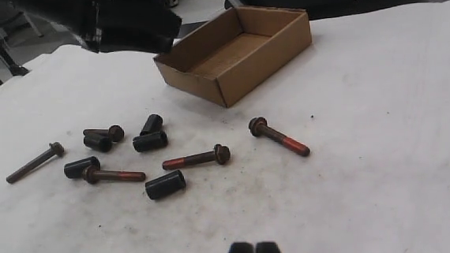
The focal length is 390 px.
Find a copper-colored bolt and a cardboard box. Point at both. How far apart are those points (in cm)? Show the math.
Copper-colored bolt: at (219, 155), depth ≈ 36.6 cm
Cardboard box: at (234, 53), depth ≈ 54.9 cm
Offset in the image plane ≈ 14.9 cm
Depth offset = 54.9 − 36.6 = 18.3 cm
Total distance = √(offset in the image plane² + depth offset²) = √(14.9² + 18.3²) = 23.6 cm
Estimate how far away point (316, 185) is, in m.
0.318
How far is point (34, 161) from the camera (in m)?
0.466
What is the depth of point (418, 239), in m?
0.258
